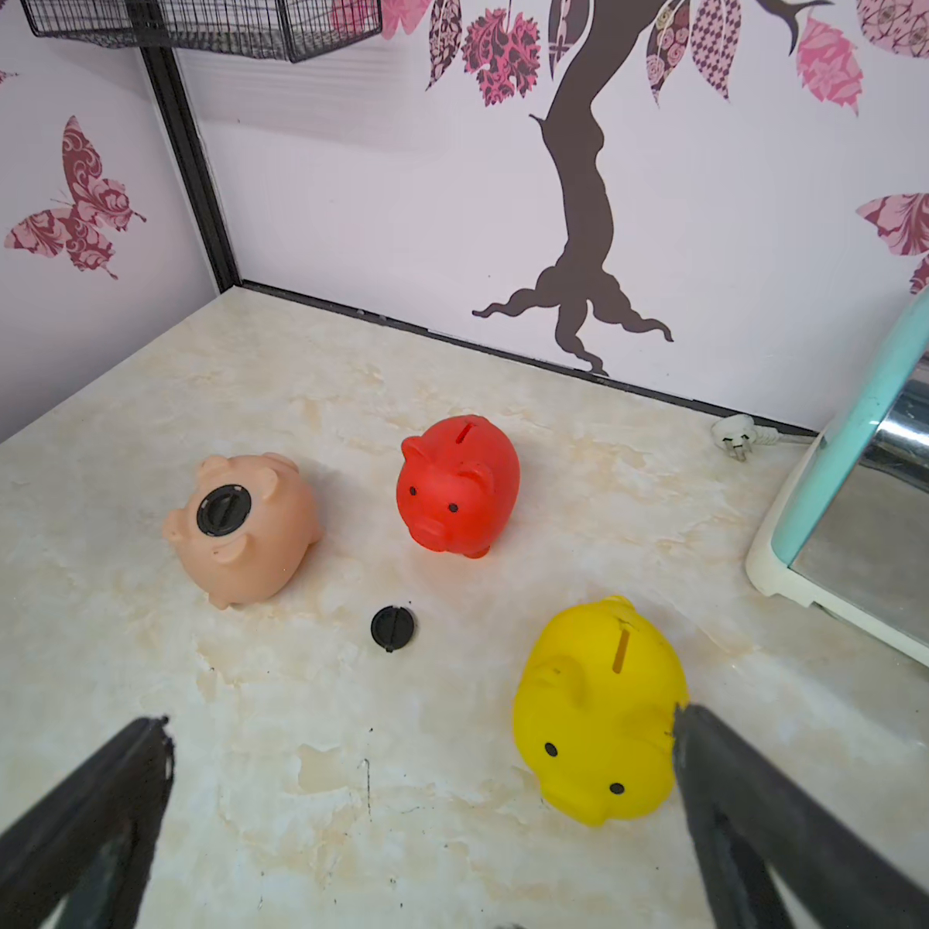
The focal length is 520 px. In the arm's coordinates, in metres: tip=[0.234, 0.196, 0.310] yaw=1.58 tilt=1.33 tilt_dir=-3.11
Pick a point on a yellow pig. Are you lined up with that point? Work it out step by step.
Yellow pig: pixel (599, 707)
Going straight down, the gripper lands: below the image
Offset right in the image ≈ 0.083 m
Offset up in the image ≈ 0.093 m
Image right, in the arm's axes = (cos(yaw), sin(yaw)) = (cos(1.58), sin(1.58)) = (-0.009, 1.000)
Image up, in the arm's axes = (-sin(yaw), cos(yaw)) = (-1.000, -0.009)
Move = offset right * image right + offset up * image up = 0.083 * (-0.009, 1.000) + 0.093 * (-1.000, -0.009) = (-0.094, 0.082) m
New position = tip + move = (0.234, 0.196) + (-0.094, 0.082) = (0.140, 0.278) m
Distance to move = sqrt((-0.094)^2 + 0.082^2) = 0.125 m
Lined up (within 0.02 m)? 0.125 >= 0.02, so no
